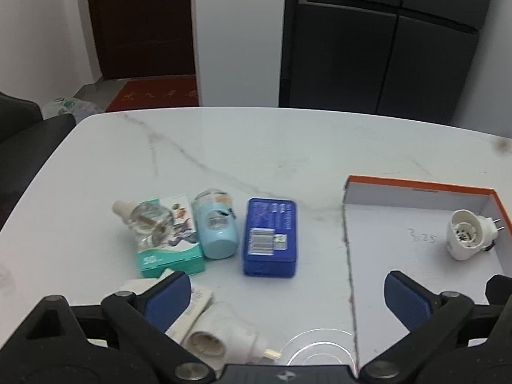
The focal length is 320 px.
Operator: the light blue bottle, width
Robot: around 42 mm
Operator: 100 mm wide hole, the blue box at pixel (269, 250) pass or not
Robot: yes
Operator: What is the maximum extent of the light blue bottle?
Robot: around 80 mm
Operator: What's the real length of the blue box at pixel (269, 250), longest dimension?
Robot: around 91 mm
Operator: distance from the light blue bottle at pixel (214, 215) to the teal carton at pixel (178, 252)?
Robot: around 57 mm
